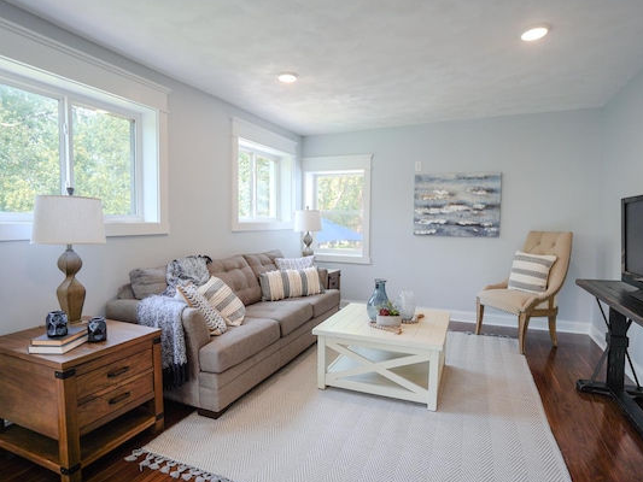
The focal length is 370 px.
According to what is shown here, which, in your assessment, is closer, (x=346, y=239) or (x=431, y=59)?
(x=431, y=59)

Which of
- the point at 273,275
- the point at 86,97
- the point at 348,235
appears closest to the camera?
the point at 86,97

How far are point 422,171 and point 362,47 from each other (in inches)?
92.7

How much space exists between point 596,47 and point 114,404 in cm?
370

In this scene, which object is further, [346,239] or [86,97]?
[346,239]

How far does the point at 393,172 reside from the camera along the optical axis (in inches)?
188

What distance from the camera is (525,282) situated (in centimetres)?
376

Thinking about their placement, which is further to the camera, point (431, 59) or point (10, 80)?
point (431, 59)

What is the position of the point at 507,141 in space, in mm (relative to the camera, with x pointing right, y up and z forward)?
(2140, 1146, 4248)

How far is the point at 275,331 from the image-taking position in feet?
9.12

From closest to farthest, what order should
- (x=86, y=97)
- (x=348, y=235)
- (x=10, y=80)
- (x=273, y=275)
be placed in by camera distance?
(x=10, y=80) < (x=86, y=97) < (x=273, y=275) < (x=348, y=235)

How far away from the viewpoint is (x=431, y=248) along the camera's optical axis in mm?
4613

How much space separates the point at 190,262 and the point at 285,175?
245 cm

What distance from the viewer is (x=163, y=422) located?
84.5 inches

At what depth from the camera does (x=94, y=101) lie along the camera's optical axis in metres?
2.60

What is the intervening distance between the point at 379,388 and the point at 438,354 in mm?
482

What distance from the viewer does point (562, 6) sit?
2.03m

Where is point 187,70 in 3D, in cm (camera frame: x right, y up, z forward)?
(-107, 136, 293)

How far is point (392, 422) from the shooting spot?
2223mm

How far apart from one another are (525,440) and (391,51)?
2.59 metres

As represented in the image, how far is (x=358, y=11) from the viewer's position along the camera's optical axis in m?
2.08

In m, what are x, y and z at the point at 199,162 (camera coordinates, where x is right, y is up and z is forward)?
(-1.14, 0.74, 3.41)

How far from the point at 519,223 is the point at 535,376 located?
1.95 metres
